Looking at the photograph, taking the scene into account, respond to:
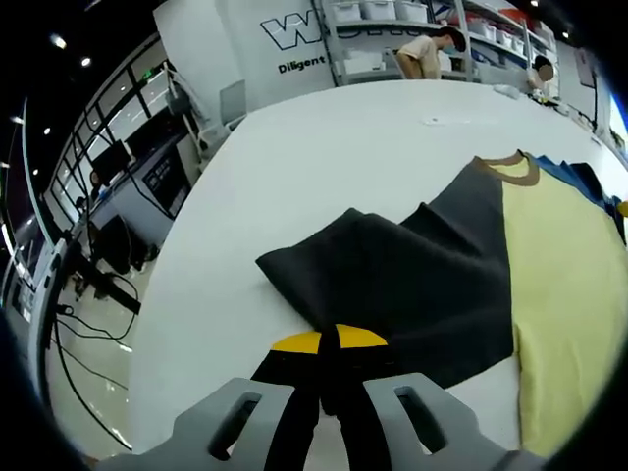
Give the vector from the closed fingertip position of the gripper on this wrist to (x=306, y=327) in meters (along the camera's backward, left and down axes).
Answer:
(-0.009, 0.006, 0.012)

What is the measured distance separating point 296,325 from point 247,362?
4.7 cm

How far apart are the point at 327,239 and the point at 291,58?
2513mm

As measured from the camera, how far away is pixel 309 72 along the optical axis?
6.007ft

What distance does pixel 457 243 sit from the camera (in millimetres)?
137

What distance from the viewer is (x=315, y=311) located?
0.415 ft

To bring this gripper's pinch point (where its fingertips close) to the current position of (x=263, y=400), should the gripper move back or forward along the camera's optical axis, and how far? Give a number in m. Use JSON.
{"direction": "back", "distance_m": 0.075}

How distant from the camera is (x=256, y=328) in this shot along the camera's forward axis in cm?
14.0

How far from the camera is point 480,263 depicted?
11.7 centimetres

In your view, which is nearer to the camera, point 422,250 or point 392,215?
point 422,250

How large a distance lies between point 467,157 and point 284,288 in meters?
0.278

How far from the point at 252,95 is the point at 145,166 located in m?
1.410

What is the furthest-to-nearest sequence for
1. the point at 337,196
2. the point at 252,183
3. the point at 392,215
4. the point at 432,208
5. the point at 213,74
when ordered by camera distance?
the point at 213,74
the point at 252,183
the point at 337,196
the point at 392,215
the point at 432,208

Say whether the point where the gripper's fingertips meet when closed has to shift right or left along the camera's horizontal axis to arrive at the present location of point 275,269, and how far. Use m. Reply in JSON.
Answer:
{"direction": "left", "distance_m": 0.029}

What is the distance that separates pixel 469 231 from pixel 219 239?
9.97 inches

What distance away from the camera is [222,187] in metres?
0.307

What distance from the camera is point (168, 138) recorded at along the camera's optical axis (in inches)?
61.96

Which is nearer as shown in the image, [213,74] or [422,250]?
[422,250]

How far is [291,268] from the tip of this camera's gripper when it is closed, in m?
0.040

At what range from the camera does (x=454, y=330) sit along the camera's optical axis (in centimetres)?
9.8

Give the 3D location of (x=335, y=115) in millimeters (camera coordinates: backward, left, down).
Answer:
(-423, -38, -276)

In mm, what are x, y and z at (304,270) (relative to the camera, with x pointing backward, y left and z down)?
(-150, 10, 25)

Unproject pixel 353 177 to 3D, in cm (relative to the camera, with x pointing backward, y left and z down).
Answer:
(-23.5, -4.1, -6.8)

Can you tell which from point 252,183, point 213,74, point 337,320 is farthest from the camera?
point 213,74

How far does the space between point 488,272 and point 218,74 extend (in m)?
2.429

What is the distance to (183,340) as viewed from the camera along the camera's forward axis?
0.465 feet

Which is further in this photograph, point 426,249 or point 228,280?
point 228,280
